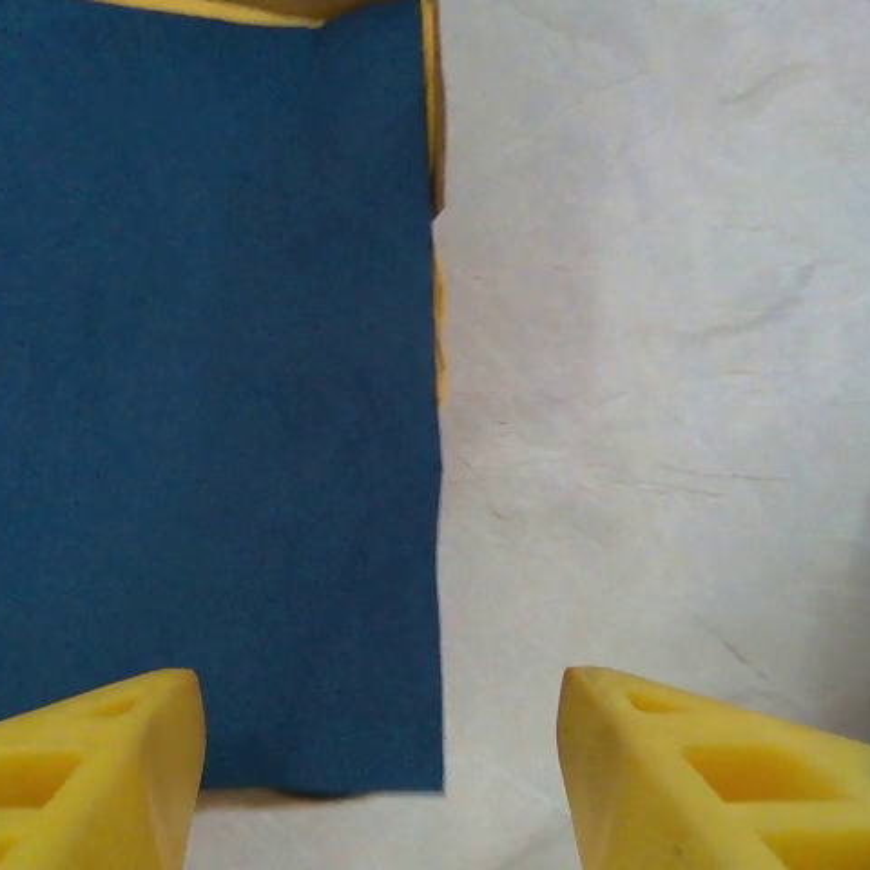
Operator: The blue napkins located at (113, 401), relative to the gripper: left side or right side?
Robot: left
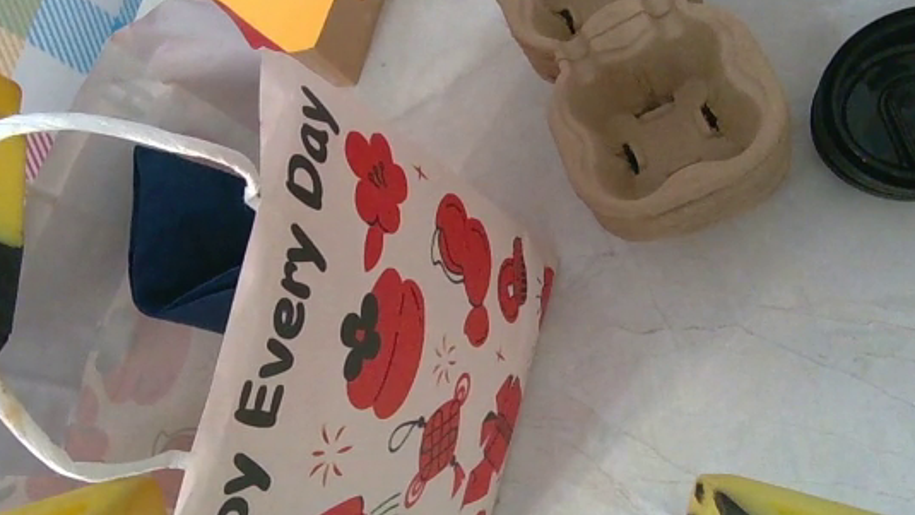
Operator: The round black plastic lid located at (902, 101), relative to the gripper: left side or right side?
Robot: right
